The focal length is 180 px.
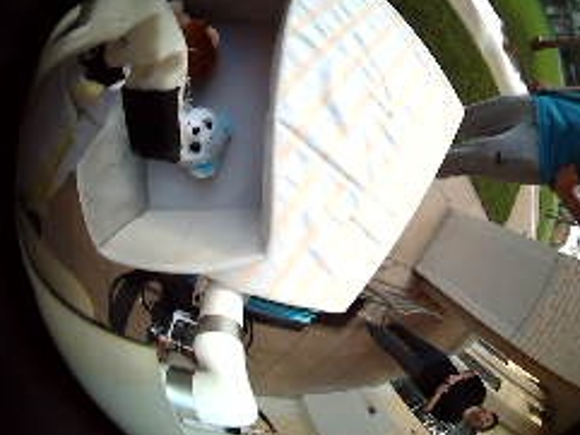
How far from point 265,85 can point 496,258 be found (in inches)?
71.16

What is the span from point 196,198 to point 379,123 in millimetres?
366

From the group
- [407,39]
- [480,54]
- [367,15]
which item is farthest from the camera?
[480,54]

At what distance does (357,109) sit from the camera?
0.281 metres

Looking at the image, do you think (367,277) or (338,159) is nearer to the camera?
(338,159)

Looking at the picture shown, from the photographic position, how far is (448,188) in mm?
1268

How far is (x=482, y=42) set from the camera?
1.948 ft

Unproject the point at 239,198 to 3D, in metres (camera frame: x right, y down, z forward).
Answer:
(-0.085, -0.030, 0.309)

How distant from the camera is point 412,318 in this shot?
1929mm

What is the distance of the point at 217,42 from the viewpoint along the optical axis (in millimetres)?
169

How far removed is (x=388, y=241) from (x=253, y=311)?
411 millimetres

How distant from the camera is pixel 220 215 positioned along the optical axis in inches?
11.29

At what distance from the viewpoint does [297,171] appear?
31.4 cm

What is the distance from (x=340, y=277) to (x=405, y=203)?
0.786ft

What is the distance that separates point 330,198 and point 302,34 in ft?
1.025

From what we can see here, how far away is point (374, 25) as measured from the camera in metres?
0.206

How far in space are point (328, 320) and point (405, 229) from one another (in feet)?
3.219

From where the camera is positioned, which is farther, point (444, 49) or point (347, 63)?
point (444, 49)

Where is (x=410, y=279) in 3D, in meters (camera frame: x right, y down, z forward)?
(1.182, 0.715, 1.596)

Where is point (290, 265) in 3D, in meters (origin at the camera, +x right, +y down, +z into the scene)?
(-0.002, 0.099, 0.383)

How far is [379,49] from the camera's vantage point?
231mm

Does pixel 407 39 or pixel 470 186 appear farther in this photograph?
pixel 470 186

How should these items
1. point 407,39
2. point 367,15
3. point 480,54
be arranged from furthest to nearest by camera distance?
point 480,54, point 407,39, point 367,15
